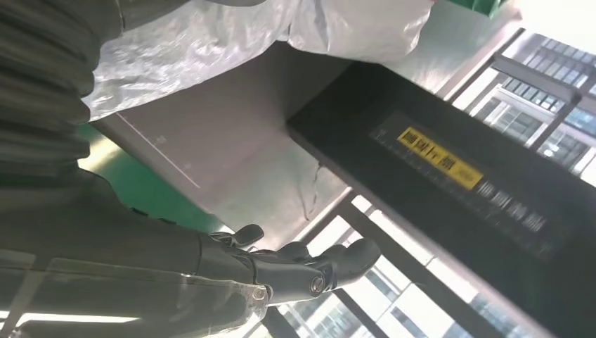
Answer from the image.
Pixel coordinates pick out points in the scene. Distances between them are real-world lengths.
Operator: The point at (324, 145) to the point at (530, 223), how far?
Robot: About 7.9 inches apart.
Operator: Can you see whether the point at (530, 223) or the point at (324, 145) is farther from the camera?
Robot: The point at (324, 145), it's more distant.
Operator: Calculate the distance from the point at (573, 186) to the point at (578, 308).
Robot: Roughly 4.1 inches in a straight line.
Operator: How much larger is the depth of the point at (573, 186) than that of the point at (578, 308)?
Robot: Depth difference is 1.4 inches.
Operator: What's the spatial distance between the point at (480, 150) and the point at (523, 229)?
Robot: Estimated: 3.2 inches.
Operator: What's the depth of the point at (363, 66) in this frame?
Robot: Depth: 14.5 inches.
